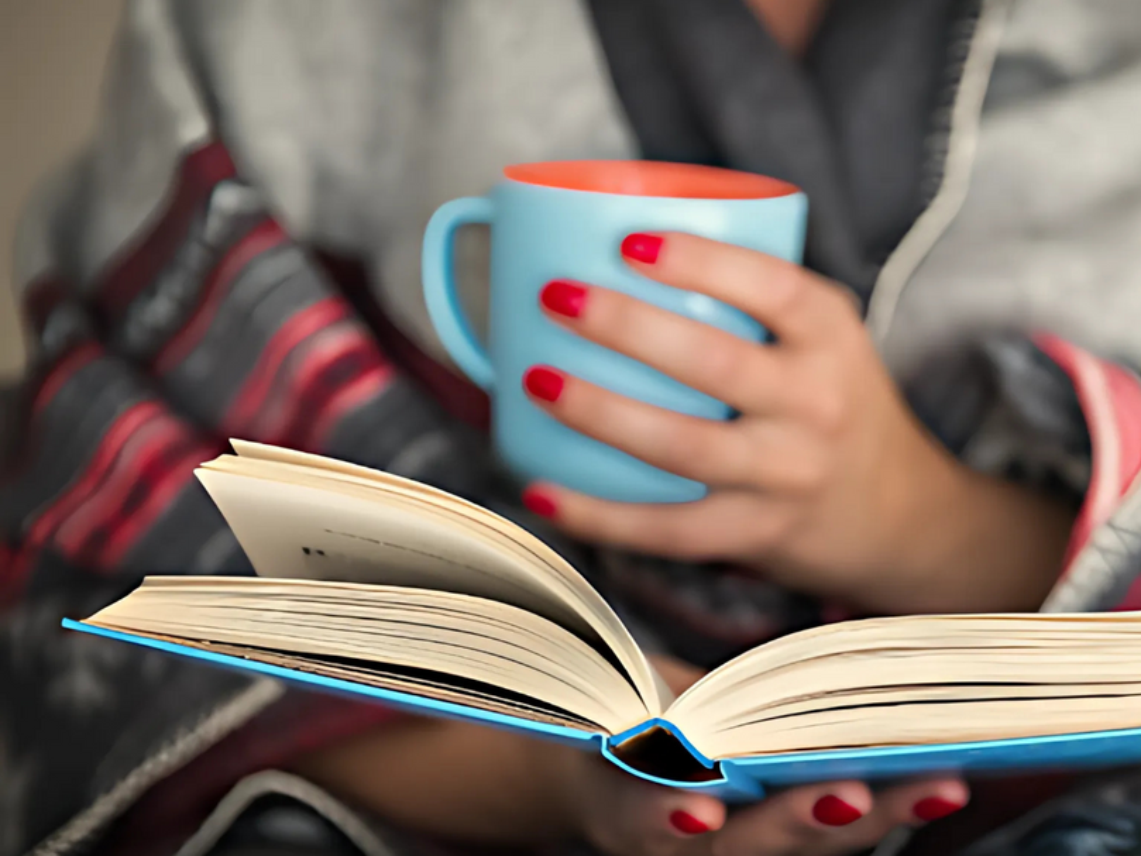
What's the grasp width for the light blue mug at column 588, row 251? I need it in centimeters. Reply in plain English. From the image, the width of the light blue mug at column 588, row 251 is estimated at 9.6cm.
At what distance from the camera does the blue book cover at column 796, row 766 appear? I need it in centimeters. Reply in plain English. From the lens, the blue book cover at column 796, row 766 is about 32.7cm away.
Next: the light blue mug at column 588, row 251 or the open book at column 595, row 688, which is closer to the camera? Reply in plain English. Out of the light blue mug at column 588, row 251 and the open book at column 595, row 688, closest to the camera is the open book.
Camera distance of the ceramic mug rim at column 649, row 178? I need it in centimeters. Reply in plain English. Along the camera's viewing axis, the ceramic mug rim at column 649, row 178 is 50.3cm out.
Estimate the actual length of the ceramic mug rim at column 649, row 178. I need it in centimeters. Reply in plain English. Measured along its longest side, the ceramic mug rim at column 649, row 178 is about 9.5cm.
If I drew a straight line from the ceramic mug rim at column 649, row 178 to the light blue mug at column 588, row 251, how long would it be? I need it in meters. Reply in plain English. From the ceramic mug rim at column 649, row 178 to the light blue mug at column 588, row 251 it is 0.094m.
